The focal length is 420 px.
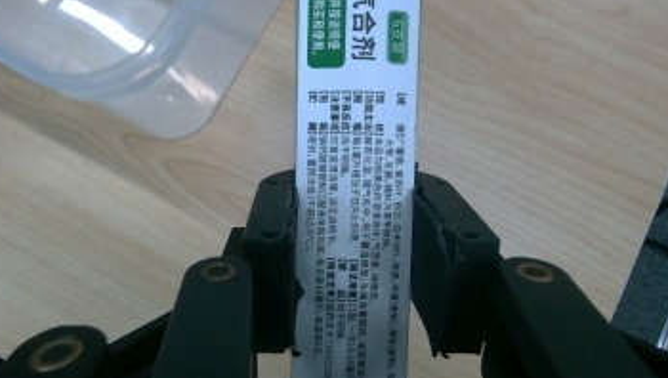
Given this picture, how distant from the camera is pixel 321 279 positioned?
9.5 centimetres

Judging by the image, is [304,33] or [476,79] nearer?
[304,33]

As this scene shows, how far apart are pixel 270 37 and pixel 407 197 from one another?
187 millimetres

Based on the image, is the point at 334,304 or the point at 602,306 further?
the point at 602,306

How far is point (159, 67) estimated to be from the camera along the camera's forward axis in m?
0.141

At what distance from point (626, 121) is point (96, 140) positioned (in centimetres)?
31.8

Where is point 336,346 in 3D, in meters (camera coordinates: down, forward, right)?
(0.036, 0.096, 0.001)

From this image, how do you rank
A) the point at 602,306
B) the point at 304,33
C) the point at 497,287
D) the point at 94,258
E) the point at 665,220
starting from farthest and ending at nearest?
the point at 665,220 → the point at 602,306 → the point at 94,258 → the point at 304,33 → the point at 497,287

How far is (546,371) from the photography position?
5.4 cm

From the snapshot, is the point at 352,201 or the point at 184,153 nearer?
the point at 352,201

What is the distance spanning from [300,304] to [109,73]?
0.329 feet

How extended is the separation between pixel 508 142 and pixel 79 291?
0.854ft

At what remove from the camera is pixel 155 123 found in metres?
0.234

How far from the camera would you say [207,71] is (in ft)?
0.759

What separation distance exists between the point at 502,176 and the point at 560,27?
10.4 cm

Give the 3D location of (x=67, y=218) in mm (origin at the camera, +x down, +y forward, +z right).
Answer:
(17, 225, -149)

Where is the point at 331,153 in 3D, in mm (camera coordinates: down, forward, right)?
(-8, 95, -1)

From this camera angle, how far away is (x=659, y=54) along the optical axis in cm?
26.8

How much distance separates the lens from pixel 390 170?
0.095 metres

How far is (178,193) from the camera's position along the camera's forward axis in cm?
23.2

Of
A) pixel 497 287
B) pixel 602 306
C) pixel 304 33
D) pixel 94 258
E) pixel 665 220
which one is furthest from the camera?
pixel 665 220

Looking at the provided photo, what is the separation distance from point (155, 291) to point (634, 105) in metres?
0.306

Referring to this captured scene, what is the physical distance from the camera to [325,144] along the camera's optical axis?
9.4 centimetres
